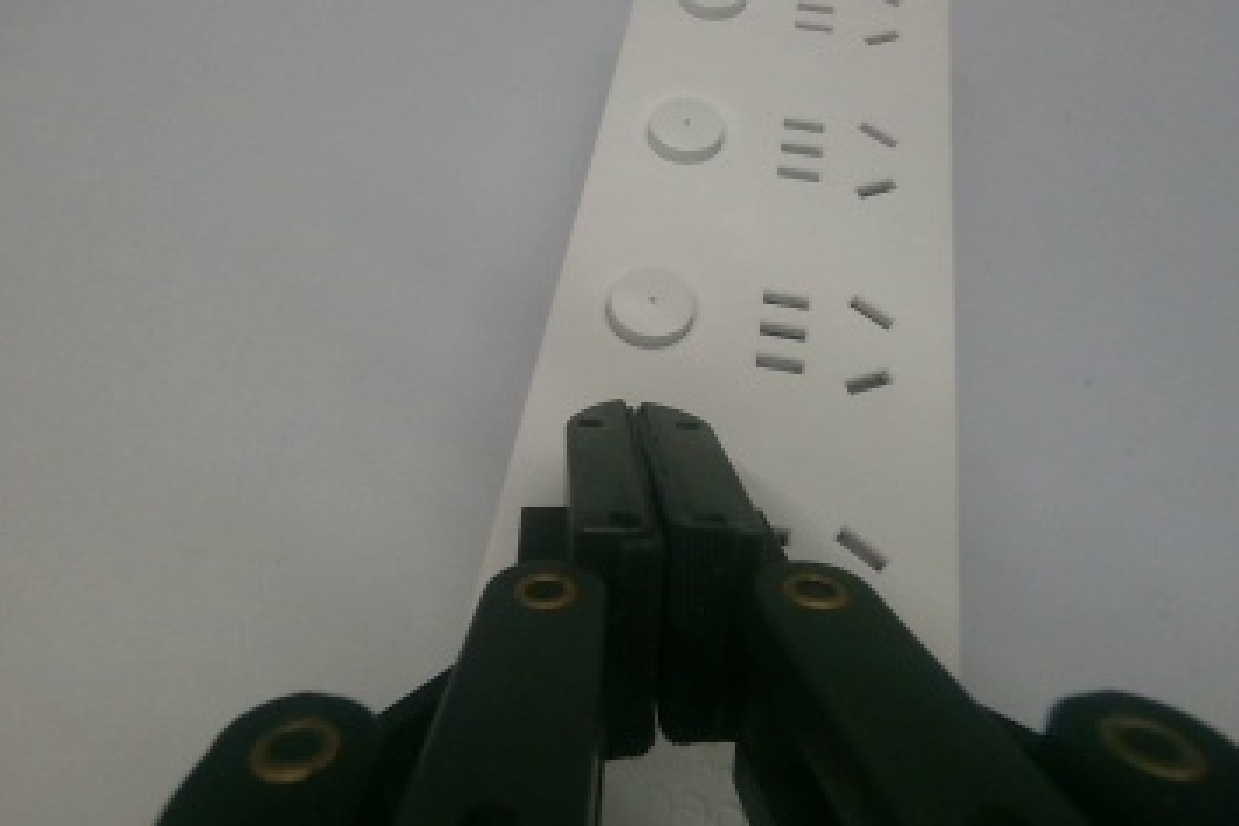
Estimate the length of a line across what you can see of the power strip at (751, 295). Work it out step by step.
Physical size ≈ 6.8 cm
Opposite edges: (569, 260), (954, 335)
Apparent size = √((954 − 569)² + (335 − 260)²) = 392 px
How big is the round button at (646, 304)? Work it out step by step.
Physical size ≈ 1.4 cm
Opposite edges: (622, 280), (679, 337)
Apparent size = √((679 − 622)² + (337 − 280)²) = 81 px
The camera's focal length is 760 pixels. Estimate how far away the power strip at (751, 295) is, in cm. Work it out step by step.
Distance from the camera = focal length × physical size / apparent size = 760 × 6.8 / 392 = 13.2 cm
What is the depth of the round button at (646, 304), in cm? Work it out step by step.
Distance from the camera = focal length × physical size / apparent size = 760 × 1.4 / 81 = 13.1 cm
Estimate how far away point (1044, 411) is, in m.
0.158
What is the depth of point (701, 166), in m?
0.150
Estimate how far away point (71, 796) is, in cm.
12.7
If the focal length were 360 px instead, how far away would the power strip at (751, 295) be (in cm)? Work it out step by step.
Distance from the camera = focal length × physical size / apparent size = 360 × 6.8 / 392 = 6.2 cm
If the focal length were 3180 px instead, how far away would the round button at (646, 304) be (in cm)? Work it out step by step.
Distance from the camera = focal length × physical size / apparent size = 3180 × 1.4 / 81 = 55.0 cm
